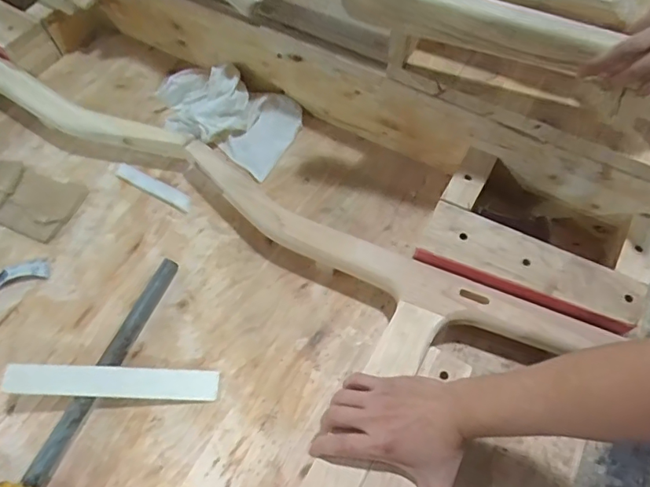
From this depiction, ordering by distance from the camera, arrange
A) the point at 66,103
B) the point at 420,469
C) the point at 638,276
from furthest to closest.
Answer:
the point at 66,103 > the point at 638,276 > the point at 420,469

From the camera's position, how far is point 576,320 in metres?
0.549

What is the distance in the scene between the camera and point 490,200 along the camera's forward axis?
2.270 feet

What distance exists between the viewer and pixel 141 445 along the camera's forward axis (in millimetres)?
548

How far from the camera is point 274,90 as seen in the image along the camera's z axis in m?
0.752

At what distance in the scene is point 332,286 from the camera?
641 millimetres

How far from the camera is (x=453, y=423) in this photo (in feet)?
1.503

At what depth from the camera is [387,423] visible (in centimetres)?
46.6

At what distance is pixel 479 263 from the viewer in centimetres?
56.4

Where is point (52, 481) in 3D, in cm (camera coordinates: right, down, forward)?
(-29.5, 25.7, 54.1)

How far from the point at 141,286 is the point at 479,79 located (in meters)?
0.487

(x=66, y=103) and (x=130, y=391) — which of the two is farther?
(x=66, y=103)

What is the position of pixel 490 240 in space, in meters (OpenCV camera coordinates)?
(0.191, -0.003, 0.578)

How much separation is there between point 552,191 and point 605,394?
13.29 inches

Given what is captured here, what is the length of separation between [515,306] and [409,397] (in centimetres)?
17.4

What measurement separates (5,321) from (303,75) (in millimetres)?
498

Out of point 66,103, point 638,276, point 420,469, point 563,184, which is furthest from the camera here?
point 66,103

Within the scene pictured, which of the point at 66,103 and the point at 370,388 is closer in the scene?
the point at 370,388

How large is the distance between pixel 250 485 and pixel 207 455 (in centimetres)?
5.6

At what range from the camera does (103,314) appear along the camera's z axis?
2.070ft

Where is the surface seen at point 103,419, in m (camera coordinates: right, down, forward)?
(-0.252, 0.200, 0.569)

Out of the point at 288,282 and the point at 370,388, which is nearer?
the point at 370,388

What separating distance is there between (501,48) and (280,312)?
381 mm
